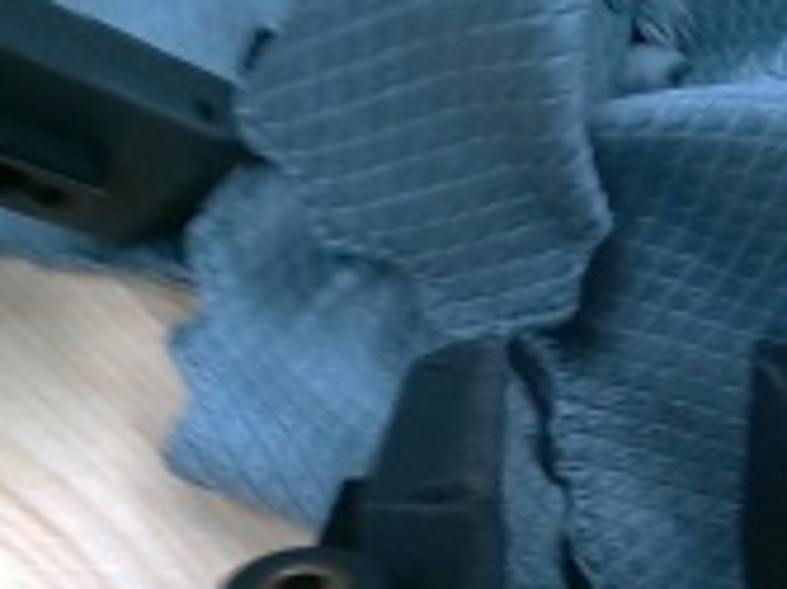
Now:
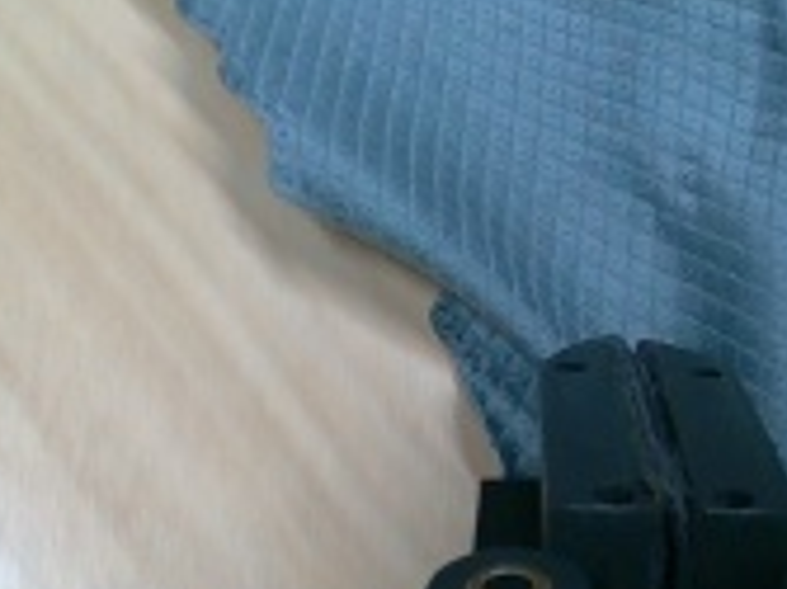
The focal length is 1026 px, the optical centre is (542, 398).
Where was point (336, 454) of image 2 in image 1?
out of view
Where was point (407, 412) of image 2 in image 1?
out of view
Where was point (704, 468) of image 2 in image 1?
on the gripper
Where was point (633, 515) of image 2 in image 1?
on the gripper
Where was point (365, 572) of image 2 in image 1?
out of view
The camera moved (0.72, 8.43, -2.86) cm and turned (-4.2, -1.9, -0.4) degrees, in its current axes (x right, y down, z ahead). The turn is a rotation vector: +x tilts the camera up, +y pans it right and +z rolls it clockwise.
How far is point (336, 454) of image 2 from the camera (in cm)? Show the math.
Match in image 1: out of view, so can't triangulate
Depth by eye ≈ 11.4 cm
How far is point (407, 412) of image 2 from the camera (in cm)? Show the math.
Match in image 1: out of view, so can't triangulate
Depth by eye ≈ 11.5 cm
